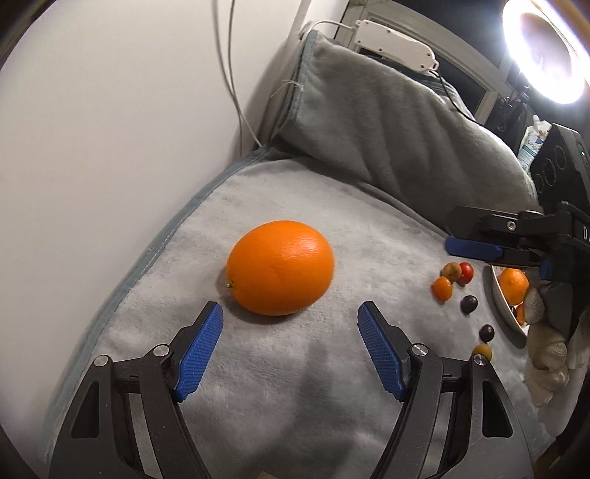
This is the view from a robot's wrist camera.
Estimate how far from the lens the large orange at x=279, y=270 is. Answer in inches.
Roughly 5.0 in.
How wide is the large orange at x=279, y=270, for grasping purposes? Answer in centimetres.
Approximately 7.1 cm.
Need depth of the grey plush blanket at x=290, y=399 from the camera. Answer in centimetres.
Around 11.5 cm.
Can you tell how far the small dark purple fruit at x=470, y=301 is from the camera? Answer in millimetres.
Roughly 211 mm from the viewpoint.
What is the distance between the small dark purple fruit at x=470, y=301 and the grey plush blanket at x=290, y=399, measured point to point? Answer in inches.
9.7 in
